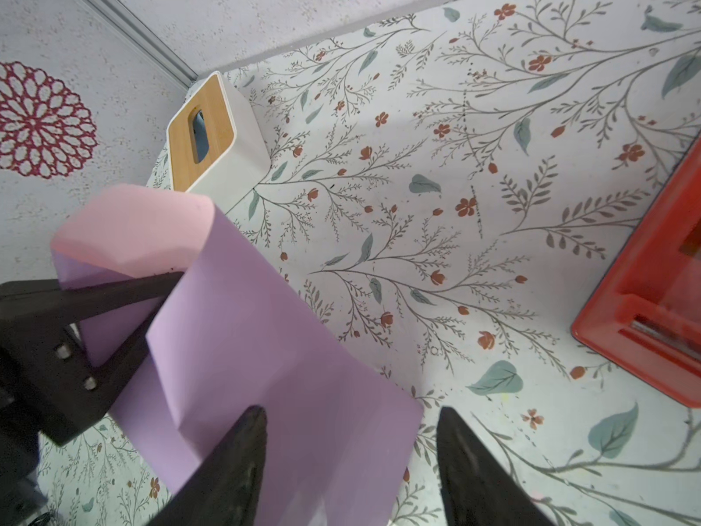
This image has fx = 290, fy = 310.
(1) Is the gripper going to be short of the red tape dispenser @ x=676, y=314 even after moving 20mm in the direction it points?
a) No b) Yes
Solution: b) Yes
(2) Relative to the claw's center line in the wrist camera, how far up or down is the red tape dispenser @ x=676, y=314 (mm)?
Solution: 15mm up
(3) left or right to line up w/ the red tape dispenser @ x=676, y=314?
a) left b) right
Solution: b) right
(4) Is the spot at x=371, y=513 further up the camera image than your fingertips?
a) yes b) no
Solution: b) no
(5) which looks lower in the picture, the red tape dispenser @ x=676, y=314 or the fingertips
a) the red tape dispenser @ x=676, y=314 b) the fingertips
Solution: b) the fingertips
